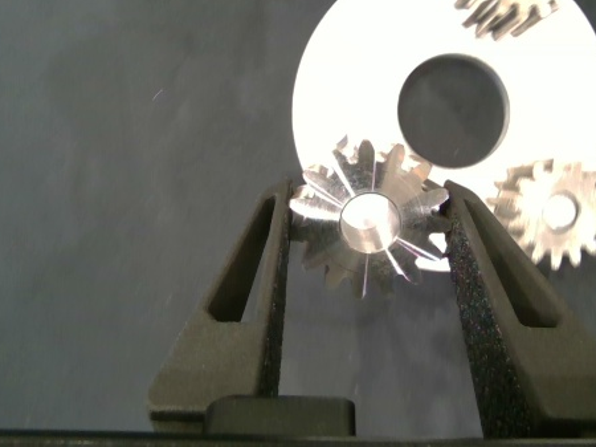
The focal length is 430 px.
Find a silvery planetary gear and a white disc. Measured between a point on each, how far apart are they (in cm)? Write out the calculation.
Silvery planetary gear: pixel (551, 208), depth ≈ 16.8 cm
White disc: pixel (390, 27), depth ≈ 18.7 cm
Difference in the image plane ≈ 10.0 cm
Depth difference = 18.7 - 16.8 = 1.9 cm
Total distance = √(difference in the image plane² + depth difference²) = √(10.0² + 1.9²) = 10.2 cm
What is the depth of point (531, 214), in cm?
16.7
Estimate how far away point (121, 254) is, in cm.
20.0
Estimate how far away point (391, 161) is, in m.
0.113
